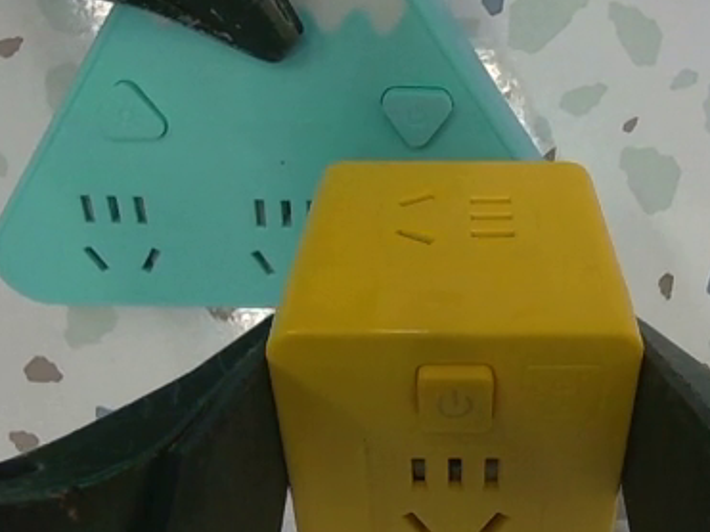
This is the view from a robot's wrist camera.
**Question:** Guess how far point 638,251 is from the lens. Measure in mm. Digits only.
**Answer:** 218

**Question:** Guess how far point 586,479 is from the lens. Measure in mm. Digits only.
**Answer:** 125

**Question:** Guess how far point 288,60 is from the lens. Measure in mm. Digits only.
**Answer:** 167

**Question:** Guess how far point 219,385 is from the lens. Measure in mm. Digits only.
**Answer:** 108

